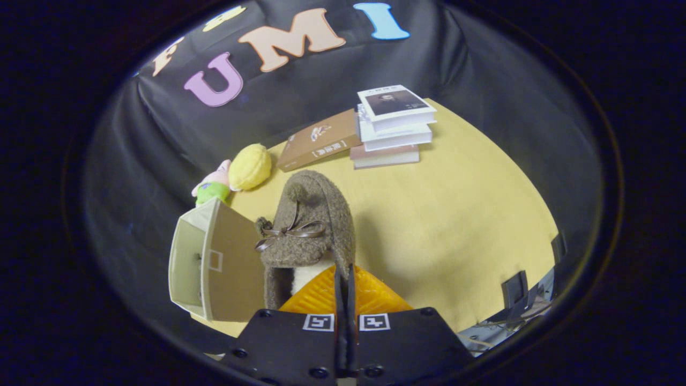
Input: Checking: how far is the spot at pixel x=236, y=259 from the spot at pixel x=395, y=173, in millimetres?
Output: about 398 mm
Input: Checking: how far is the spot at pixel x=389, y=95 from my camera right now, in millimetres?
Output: about 436 mm
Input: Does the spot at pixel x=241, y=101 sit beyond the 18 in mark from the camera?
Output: yes
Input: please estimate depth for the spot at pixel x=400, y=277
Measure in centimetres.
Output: about 27.9 cm
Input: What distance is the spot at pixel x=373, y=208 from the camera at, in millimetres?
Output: about 365 mm
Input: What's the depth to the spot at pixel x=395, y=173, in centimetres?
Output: about 39.3 cm
